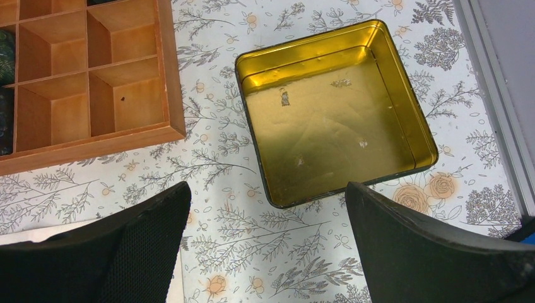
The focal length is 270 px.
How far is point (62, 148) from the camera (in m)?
0.29
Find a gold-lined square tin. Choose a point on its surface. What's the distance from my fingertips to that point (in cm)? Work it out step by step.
Where the fingertips would meet: at (268, 188), depth: about 14.9 cm
Gold-lined square tin: at (340, 132), depth: about 32.0 cm
Ahead = object depth - fingertip depth = 32.0 - 14.9 = 17.1 cm
Right of the fingertips: about 8.4 cm
Down from the fingertips: about -4.5 cm
Total distance = sqrt(ahead^2 + right^2 + down^2) = sqrt(17.1^2 + 8.4^2 + (-4.5)^2) = 19.6 cm
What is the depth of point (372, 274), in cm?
11.3
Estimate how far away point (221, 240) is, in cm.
30.6
